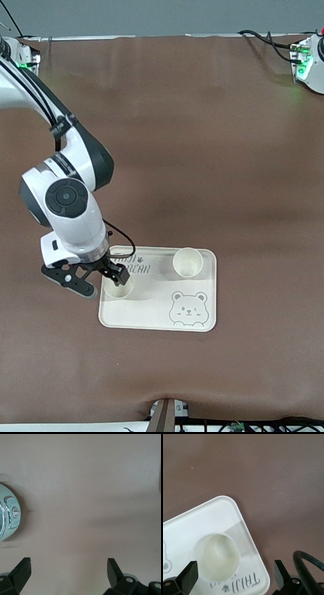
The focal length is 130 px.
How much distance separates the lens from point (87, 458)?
0.519m

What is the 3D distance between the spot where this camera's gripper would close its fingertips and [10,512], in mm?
367

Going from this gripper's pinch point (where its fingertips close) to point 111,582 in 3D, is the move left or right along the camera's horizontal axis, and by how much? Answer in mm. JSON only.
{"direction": "right", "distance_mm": 46}

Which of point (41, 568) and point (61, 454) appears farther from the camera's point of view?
point (41, 568)

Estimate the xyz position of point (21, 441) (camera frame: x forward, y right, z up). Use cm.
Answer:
(50.3, -23.2, 28.7)

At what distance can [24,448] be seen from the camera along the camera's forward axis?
507mm

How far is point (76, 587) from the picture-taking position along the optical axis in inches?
24.92

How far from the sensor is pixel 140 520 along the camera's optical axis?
1.874ft

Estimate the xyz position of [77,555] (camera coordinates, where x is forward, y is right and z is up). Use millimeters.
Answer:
(599, -15, -189)

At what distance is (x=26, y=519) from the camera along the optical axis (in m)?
0.564

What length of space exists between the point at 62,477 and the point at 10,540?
1.215ft

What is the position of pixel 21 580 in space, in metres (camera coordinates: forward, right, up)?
(0.124, -0.058, -0.065)

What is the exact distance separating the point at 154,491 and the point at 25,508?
1.803ft

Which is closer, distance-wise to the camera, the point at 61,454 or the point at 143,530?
the point at 61,454

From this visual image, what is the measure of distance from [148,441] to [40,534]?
0.586m

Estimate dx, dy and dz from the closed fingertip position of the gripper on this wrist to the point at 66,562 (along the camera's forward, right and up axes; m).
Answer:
(0.442, -0.053, -0.160)

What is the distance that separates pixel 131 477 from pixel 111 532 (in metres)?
0.245

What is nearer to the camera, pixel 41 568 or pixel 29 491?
pixel 29 491

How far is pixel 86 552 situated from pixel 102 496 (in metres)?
0.264

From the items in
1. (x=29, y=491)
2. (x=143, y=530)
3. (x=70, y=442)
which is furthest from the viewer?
(x=143, y=530)

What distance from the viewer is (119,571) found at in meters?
0.118

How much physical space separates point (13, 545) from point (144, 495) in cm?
61.8

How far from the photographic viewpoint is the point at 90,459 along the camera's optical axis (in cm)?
52.0

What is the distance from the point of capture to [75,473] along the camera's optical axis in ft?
1.736

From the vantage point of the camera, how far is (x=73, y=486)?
1.771ft

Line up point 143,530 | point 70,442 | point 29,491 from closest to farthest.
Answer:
point 70,442, point 29,491, point 143,530

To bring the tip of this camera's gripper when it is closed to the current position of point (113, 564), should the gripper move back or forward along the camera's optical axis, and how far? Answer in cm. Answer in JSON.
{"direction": "back", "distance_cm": 3.3}
